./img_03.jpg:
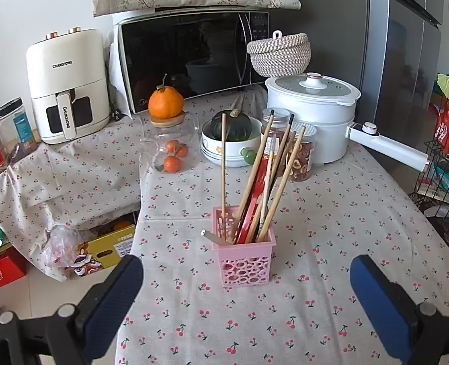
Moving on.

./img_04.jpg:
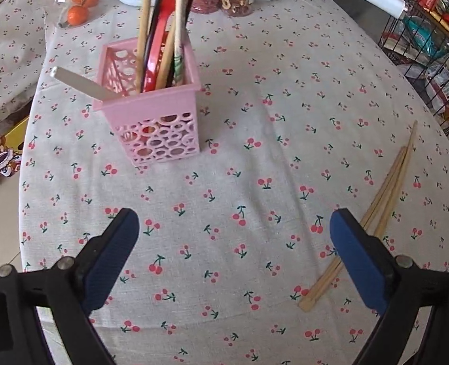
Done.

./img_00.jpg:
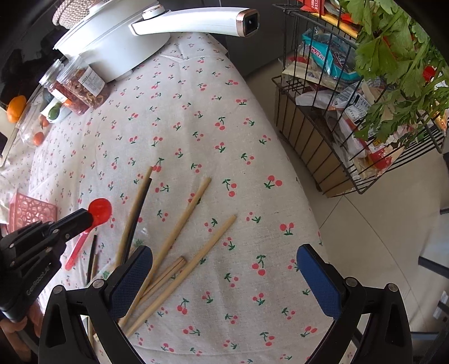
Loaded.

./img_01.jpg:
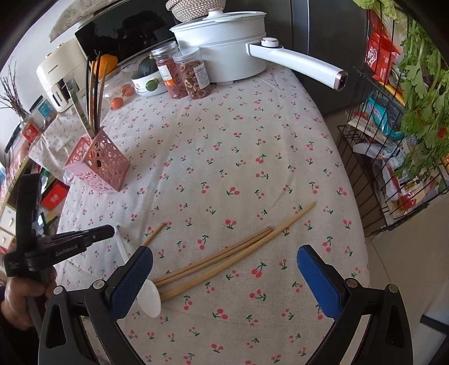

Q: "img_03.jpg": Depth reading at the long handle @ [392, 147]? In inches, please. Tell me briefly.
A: Roughly 17.6 inches.
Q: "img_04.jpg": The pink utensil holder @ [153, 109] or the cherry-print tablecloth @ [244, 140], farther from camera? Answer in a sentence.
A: The cherry-print tablecloth is more distant.
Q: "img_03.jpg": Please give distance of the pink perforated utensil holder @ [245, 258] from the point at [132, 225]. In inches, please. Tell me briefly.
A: About 19.6 inches.
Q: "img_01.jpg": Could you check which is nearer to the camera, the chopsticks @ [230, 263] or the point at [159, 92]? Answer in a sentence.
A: The chopsticks @ [230, 263] sit closer.
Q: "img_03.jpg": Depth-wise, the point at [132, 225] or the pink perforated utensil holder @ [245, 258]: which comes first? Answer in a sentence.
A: The pink perforated utensil holder @ [245, 258] is closer.
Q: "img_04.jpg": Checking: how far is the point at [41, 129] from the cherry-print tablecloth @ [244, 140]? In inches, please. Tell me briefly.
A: ~10.0 inches
